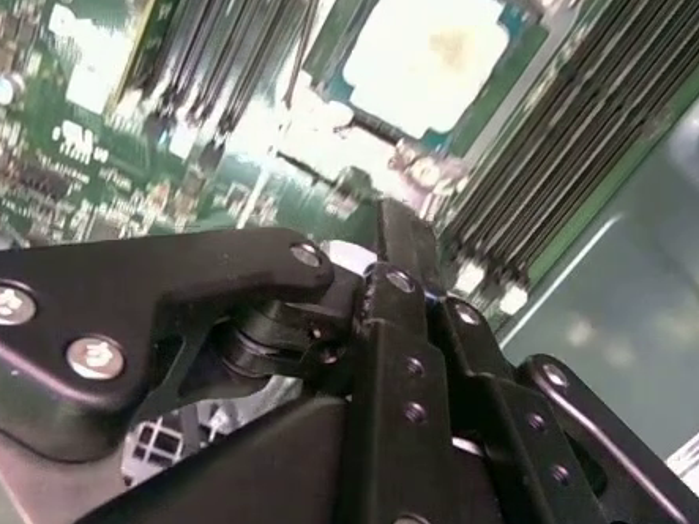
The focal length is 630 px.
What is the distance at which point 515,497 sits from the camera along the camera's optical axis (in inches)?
3.33

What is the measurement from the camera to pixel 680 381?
17.3 centimetres

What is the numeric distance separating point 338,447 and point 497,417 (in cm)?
2.8

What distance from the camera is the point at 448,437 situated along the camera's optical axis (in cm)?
8.5

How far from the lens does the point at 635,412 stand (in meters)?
0.184

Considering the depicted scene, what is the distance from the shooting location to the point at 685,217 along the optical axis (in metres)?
0.201

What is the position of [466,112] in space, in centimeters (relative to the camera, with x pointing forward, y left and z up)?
(21.6, -4.0, 5.1)

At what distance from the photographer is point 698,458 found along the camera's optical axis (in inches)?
6.18

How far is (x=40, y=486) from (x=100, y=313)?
2.1 cm

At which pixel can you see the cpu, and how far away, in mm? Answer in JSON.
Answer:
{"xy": [428, 49], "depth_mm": 204}

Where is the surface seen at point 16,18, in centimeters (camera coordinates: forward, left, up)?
(20.8, 11.1, 8.1)

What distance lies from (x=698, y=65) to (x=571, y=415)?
15.8 cm

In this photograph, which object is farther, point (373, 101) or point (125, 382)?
point (373, 101)

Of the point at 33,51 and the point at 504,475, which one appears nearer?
the point at 504,475

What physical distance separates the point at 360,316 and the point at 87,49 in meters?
0.156

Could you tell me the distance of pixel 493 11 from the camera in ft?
0.653

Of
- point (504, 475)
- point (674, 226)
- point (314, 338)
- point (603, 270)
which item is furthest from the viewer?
point (603, 270)

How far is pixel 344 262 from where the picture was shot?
0.138 m
